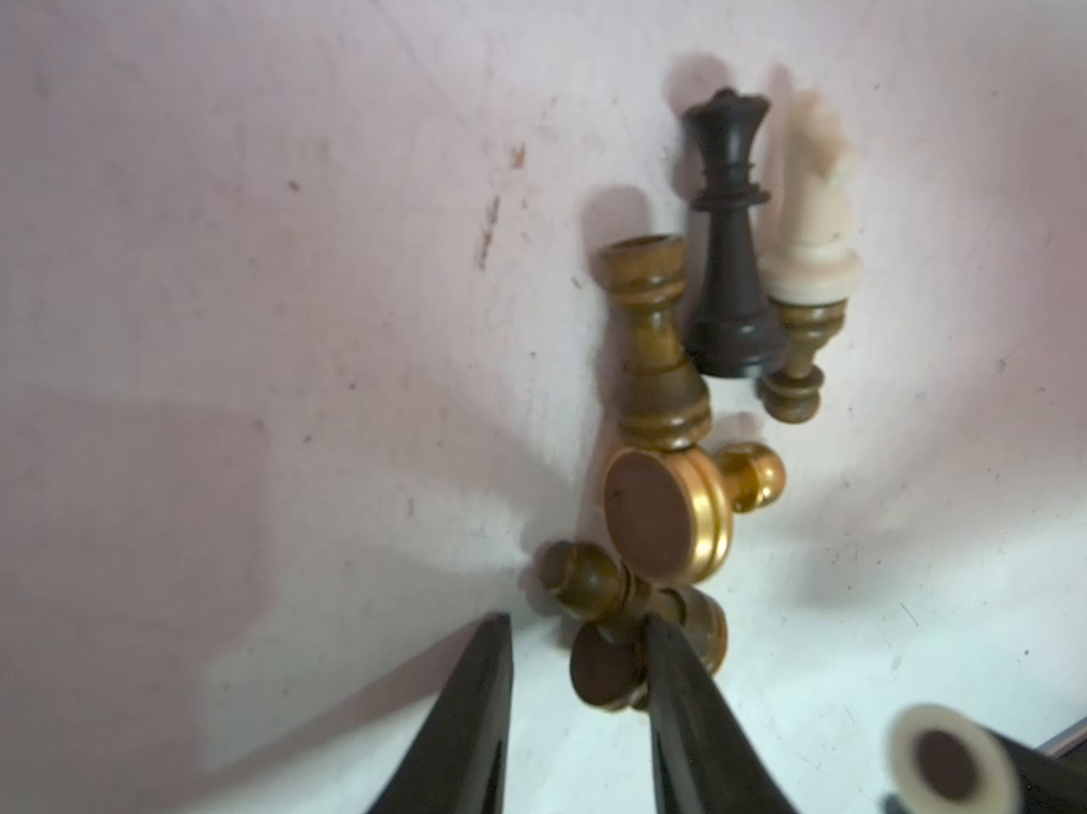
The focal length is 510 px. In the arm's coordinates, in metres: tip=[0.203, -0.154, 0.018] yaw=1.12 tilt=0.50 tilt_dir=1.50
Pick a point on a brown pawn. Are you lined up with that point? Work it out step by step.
Brown pawn: pixel (601, 672)
Where the gripper would land: (556, 618)
Gap right in the image ≈ 0.004 m
Gap up in the image ≈ -0.007 m
Image right, in the arm's axes = (cos(yaw), sin(yaw)) = (cos(1.12), sin(1.12)) = (0.436, 0.900)
Image up, in the arm's axes = (-sin(yaw), cos(yaw)) = (-0.900, 0.436)
Move = gap right × image right + gap up × image up = 0.004 × (0.436, 0.900) + (-0.007) × (-0.900, 0.436) = (0.008, 0.001) m
Goal = tip + move = (0.203, -0.154) + (0.008, 0.001) = (0.211, -0.153) m
Distance to move = √(0.008² + 0.001²) = 0.008 m
Lined up (within 0.02 m)? 0.008 < 0.02, so yes
